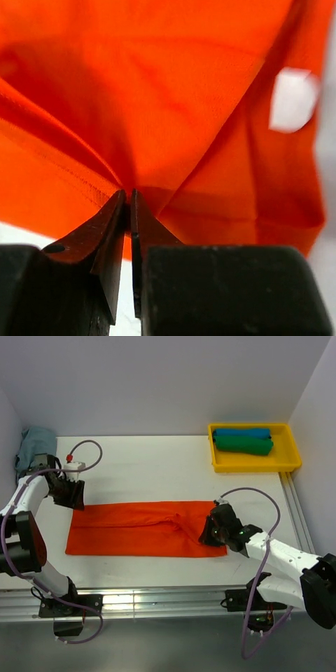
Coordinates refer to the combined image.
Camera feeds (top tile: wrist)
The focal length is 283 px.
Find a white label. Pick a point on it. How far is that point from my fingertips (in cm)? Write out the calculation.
Where the fingertips would meet: at (128, 197), depth ≈ 14.9 cm
White label: at (294, 99), depth ≈ 12.8 cm
Ahead = object depth - fingertip depth = 12.8 - 14.9 = -2.1 cm
Right of the fingertips ≈ 7.7 cm
Down from the fingertips ≈ -4.7 cm
Distance = √(ahead² + right² + down²) = √((-2.1)² + 7.7² + (-4.7)²) = 9.3 cm
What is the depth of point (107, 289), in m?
0.071
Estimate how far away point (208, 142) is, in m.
0.150
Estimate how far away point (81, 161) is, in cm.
17.0
